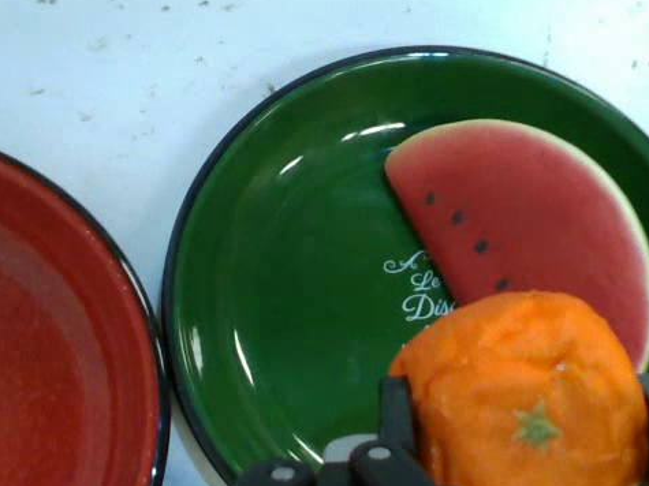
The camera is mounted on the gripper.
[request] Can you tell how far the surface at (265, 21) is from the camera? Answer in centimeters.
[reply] 39.7 centimeters
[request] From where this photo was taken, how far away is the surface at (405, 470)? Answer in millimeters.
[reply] 126 millimeters
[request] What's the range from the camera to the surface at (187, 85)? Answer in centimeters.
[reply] 38.3 centimeters
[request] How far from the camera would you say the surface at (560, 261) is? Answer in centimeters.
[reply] 31.7 centimeters
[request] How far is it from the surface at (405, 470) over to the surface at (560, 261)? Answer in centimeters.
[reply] 20.9 centimeters
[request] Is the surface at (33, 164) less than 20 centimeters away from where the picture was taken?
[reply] no
